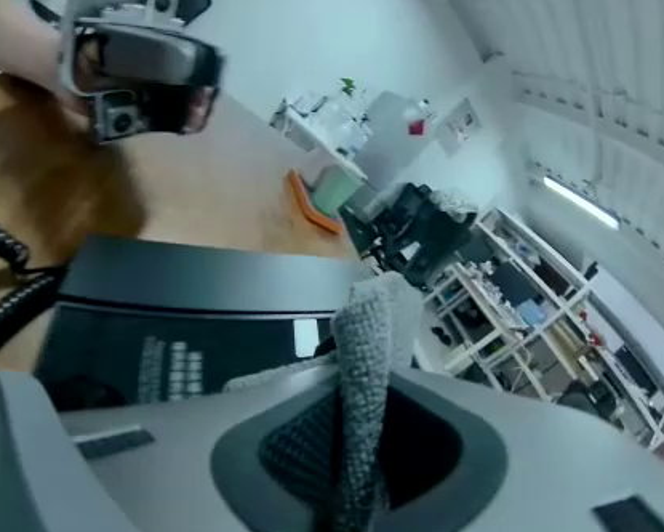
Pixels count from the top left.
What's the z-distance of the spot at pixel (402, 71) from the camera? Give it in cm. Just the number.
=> 191.8
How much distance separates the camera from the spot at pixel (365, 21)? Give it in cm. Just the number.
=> 157.4
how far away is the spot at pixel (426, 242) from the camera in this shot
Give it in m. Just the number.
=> 1.798
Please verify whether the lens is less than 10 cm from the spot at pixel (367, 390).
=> Yep
